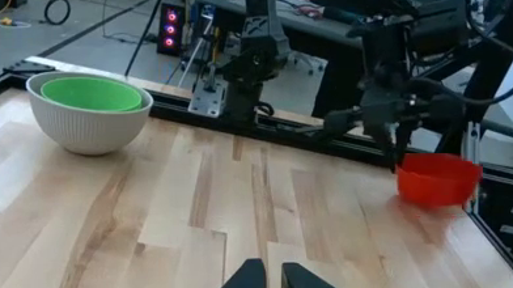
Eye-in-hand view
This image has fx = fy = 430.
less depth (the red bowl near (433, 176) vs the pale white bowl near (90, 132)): pale white bowl
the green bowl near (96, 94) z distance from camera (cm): 57.6
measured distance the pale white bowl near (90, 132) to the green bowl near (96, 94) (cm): 11.6
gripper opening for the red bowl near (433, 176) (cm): 11.2
